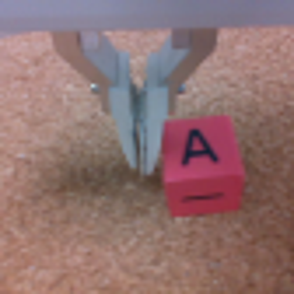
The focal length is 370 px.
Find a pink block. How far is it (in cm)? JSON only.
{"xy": [204, 173], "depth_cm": 16.0}
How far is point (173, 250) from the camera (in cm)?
17.7
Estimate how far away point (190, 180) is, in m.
0.160
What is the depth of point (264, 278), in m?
0.164
